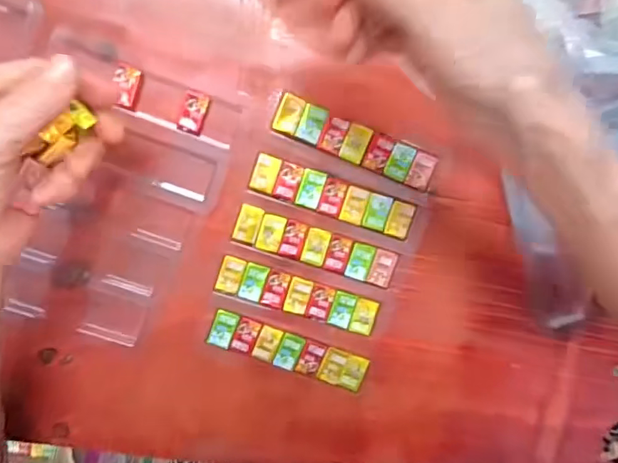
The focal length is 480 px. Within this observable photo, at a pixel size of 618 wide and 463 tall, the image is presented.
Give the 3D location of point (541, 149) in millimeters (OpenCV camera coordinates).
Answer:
(93, -33, 192)

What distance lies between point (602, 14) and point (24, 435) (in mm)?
472

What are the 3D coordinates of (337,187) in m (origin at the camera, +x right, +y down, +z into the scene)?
(0.020, -0.031, 0.340)

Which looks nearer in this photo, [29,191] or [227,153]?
[29,191]

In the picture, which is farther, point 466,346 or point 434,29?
point 466,346

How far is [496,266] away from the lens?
35.9 centimetres

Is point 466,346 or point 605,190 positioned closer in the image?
point 605,190

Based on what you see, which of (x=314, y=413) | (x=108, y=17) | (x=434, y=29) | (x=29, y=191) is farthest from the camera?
(x=314, y=413)

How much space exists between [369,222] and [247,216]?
0.286 feet

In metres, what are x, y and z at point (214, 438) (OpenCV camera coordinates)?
(-0.072, 0.157, 0.362)

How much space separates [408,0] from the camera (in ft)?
0.651

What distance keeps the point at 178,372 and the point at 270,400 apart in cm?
7.2

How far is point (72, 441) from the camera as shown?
35.3cm

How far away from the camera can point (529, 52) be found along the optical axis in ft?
0.580

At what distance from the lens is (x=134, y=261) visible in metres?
0.332

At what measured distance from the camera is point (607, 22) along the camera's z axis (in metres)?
0.285

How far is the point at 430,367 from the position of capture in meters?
0.372

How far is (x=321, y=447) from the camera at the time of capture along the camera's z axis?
0.371 m

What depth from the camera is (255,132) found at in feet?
1.076

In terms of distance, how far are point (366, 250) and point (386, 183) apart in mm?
50

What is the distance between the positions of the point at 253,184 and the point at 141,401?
183 mm

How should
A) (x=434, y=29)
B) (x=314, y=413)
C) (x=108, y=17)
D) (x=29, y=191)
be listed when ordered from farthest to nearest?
(x=314, y=413), (x=108, y=17), (x=29, y=191), (x=434, y=29)

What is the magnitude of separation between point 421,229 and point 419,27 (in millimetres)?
176
